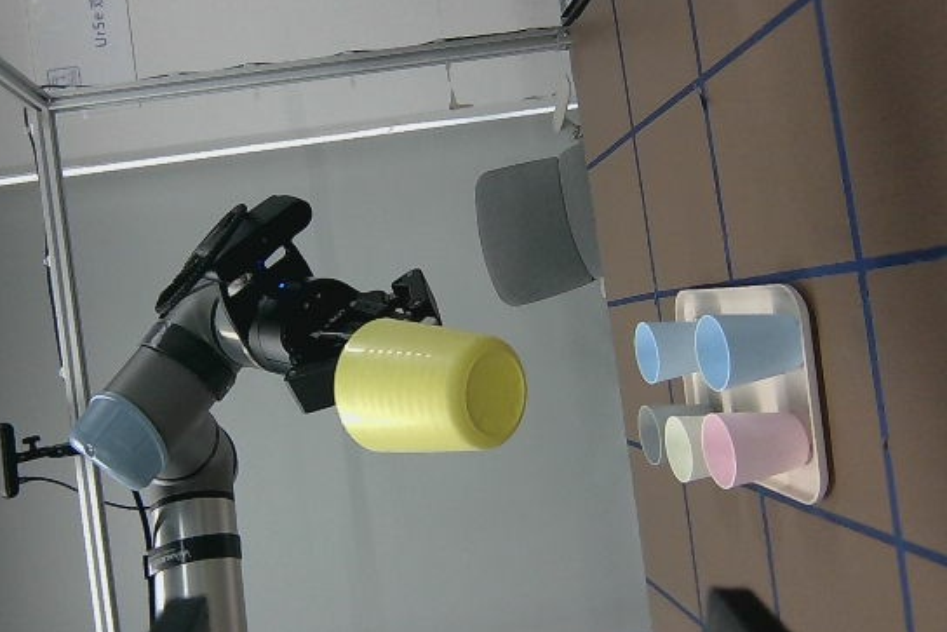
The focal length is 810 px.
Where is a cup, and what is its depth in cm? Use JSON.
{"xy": [425, 389], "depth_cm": 49.9}
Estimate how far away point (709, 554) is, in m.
1.098
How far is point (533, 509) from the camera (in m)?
2.589
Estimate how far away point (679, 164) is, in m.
1.023
